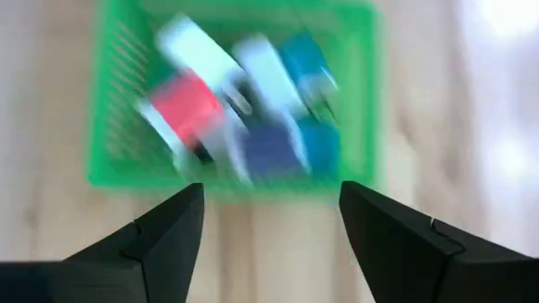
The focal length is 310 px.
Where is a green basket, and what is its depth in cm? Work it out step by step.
Location: (235, 10)
Opposite edges: (93, 83), (376, 91)
Apparent size = √((376 − 93)² + (91 − 83)²) = 283 px
Real size ≈ 15.1 cm
Distance = focal length × real size / apparent size = 310 × 15.1 / 283 = 16.5 cm
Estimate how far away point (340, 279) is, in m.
0.216
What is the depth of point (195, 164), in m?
0.187
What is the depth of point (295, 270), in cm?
21.3
